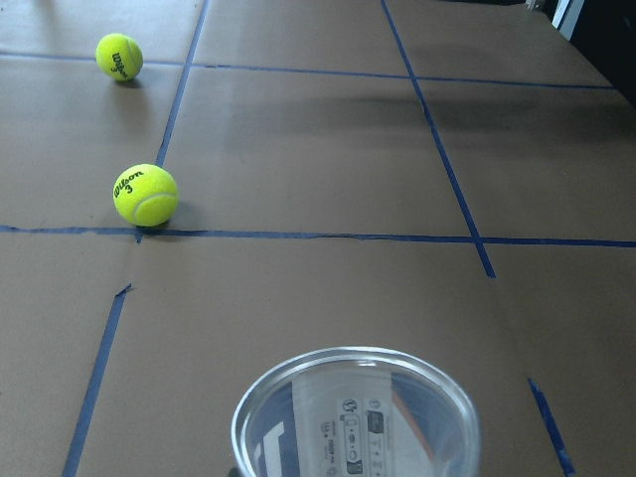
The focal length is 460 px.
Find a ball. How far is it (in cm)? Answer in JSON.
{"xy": [144, 191], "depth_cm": 48.7}
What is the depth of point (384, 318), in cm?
47.1
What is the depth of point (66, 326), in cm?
43.3
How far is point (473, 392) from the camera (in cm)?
42.3
